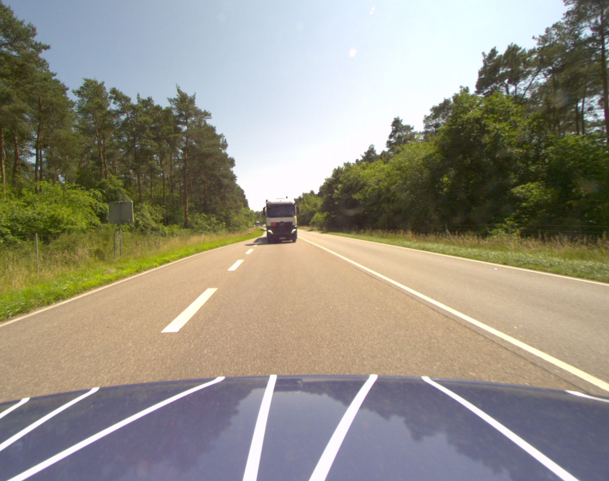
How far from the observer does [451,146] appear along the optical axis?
1073 inches

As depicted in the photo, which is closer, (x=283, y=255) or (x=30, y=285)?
(x=30, y=285)

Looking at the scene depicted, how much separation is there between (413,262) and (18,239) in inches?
964

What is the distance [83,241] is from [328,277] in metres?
12.5

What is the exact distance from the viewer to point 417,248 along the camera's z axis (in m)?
15.9

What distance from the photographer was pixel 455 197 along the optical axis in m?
26.3

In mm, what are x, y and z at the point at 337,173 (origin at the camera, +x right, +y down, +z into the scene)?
(5970, -12786, 57250)

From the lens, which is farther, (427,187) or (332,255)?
(427,187)

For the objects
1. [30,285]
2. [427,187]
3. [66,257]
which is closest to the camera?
[30,285]

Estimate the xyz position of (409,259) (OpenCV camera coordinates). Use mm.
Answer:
(4183, 740, 12703)

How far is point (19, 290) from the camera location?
724 cm

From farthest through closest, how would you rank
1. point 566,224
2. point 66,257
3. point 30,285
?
point 566,224
point 66,257
point 30,285

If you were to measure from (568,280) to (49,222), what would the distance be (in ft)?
94.1

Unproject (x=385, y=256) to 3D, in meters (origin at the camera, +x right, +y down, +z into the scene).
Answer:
(3.51, 0.68, 13.83)

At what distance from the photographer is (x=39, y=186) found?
21.2 metres

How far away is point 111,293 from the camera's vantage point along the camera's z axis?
752 cm

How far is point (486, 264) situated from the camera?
421 inches

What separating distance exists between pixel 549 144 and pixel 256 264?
1068 inches

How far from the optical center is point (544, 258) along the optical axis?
11.0m

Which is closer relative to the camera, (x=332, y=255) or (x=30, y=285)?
(x=30, y=285)

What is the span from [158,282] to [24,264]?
6.88 m

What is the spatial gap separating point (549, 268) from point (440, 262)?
10.9 feet

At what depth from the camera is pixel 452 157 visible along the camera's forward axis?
27709 millimetres
